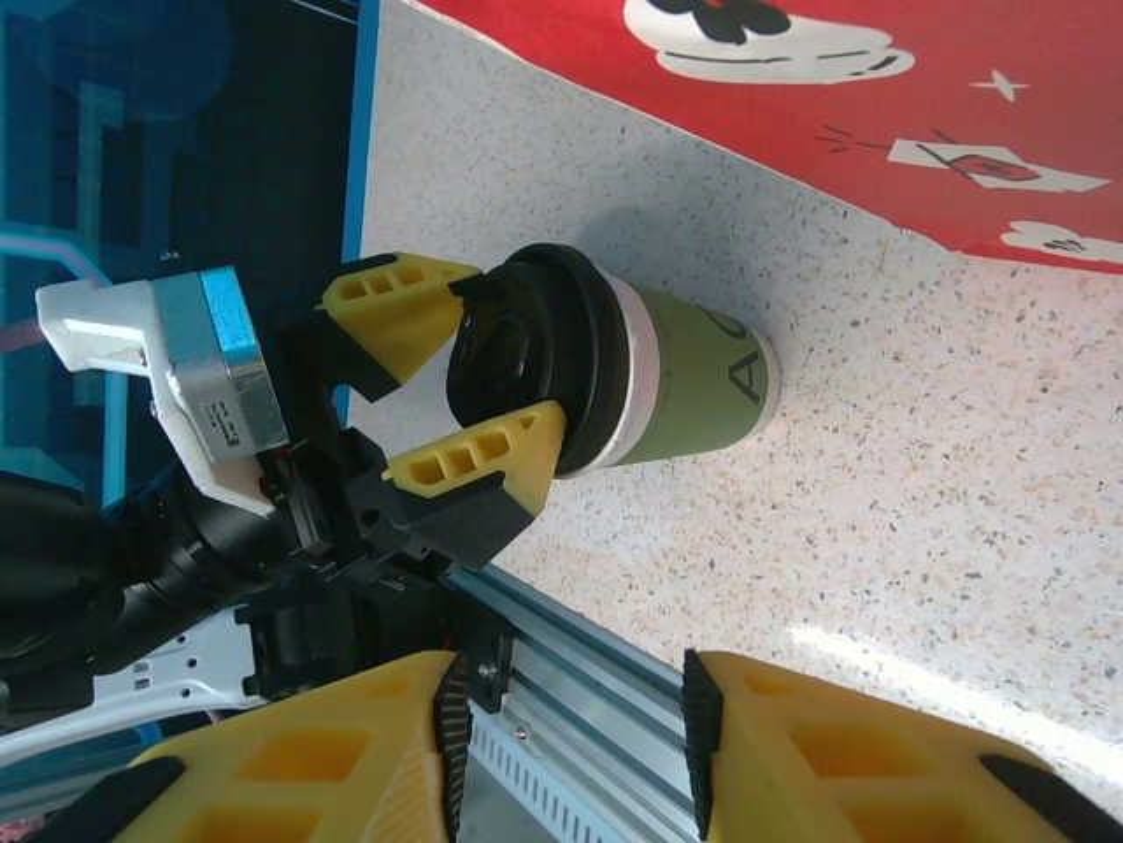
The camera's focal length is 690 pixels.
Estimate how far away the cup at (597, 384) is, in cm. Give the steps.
Real size ≈ 7.5 cm
Edges: (559, 472), (639, 288)
Size in the image = √((639 - 559)² + (472 - 288)²) = 201 px
Distance from the camera = focal length × real size / size in the image = 690 × 7.5 / 201 = 25.7 cm
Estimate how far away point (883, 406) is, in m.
0.283
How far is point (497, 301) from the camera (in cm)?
26.8
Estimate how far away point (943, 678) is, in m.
0.262
